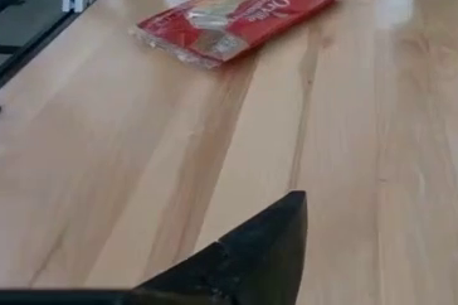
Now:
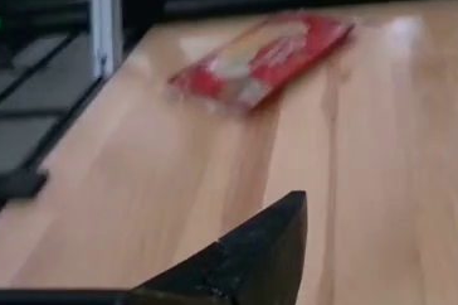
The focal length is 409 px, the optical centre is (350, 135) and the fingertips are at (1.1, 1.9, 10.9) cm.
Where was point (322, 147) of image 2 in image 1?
[294, 109]
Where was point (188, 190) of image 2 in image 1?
[148, 139]
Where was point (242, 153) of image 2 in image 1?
[210, 105]
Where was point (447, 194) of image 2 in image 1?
[413, 171]
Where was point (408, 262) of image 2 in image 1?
[364, 236]
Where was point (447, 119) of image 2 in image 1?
[425, 96]
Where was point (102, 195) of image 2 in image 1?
[55, 135]
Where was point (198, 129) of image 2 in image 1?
[166, 76]
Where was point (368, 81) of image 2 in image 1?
[350, 49]
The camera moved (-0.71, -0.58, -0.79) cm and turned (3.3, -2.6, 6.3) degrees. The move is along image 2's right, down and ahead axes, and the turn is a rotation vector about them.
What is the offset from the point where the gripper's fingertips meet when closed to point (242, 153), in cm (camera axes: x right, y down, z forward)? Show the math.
Same point in image 1: (210, 105)
Lens distortion: small
With the camera's turn undone = (210, 105) rotated by (-3.3, 2.6, -6.3) degrees = (229, 143)
Shift in x = 229 − 242 = -13 px
Pixels from centre = 229 − 350 = -121 px
Depth = (focal length × move right − pixels from centre × move ahead) ÷ shift = (409 × (-0.71) − (-121) × (-0.79)) ÷ (-13) = (-290.39 − 95.59) ÷ (-13) = -385.98 ÷ (-13) = 29.7 cm
Right of the camera = (x − centre x) × depth ÷ focal length = (242 − 350) × 29.7 ÷ 409 = -7.8 cm
Down from the camera = (y − centre y) × depth ÷ focal length = (153 − 135) × 29.7 ÷ 409 = 1.3 cm
Offset = (right, down, depth) − fingertips = (-7.8, 1.3, 29.7) − (1.1, 1.9, 10.9) = (-8.9, -0.6, 18.8) cm
Would closing now pinch that exact spot? no
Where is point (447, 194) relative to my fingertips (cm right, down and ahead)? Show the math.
Same point in image 1: (413, 171)
Lens distortion: small
With the camera's turn undone = (413, 171) rotated by (-3.3, 2.6, -6.3) degrees = (438, 187)
Shift in x = 438 − 447 = -9 px, too small to triangulate
Depth by eye ≈ 24.6 cm
Right of the camera = (x − centre x) × depth ÷ focal length = (447 − 350) × 24.6 ÷ 409 = 5.8 cm
Down from the camera = (y − centre y) × depth ÷ focal length = (194 − 135) × 24.6 ÷ 409 = 3.5 cm
Offset = (right, down, depth) − fingertips = (5.8, 3.5, 24.6) − (1.1, 1.9, 10.9) = (4.7, 1.6, 13.7) cm
Would closing now pinch that exact spot? no
